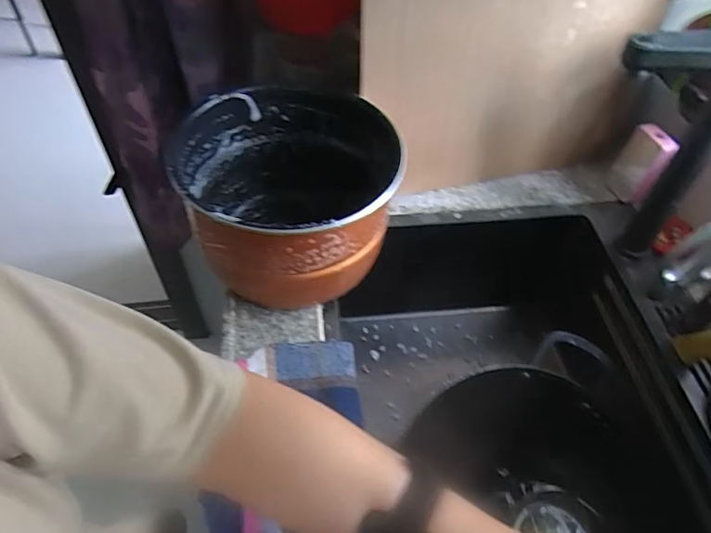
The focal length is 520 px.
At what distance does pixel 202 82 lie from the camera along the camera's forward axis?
2.581ft

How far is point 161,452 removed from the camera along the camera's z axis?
0.829ft

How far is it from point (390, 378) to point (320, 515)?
0.492m

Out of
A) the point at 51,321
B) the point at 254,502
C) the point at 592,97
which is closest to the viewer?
the point at 51,321

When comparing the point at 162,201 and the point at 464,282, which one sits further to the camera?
the point at 162,201

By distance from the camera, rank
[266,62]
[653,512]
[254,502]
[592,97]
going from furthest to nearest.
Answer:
[266,62] → [592,97] → [653,512] → [254,502]

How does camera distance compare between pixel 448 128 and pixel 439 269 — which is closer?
pixel 448 128

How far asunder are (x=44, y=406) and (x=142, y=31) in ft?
2.250

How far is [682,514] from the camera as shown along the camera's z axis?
586 mm

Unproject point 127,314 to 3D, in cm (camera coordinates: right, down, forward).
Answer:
(-12.0, 2.5, 27.2)

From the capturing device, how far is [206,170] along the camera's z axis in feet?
2.003

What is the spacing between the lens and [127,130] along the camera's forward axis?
2.714 ft

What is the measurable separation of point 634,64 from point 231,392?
17.42 inches

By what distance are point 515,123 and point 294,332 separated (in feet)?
1.332

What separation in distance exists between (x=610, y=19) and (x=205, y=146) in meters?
0.504

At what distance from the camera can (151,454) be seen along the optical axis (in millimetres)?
250

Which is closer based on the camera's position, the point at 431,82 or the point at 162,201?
the point at 431,82

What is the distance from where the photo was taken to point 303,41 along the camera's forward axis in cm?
75.0

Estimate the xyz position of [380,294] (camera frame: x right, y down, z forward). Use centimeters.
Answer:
(3.8, 4.4, 79.4)

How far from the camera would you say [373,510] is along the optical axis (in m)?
0.279

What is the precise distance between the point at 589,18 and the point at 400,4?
23.1 cm

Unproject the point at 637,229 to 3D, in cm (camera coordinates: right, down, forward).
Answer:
(35.4, -4.6, 64.9)

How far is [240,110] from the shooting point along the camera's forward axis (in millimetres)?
603
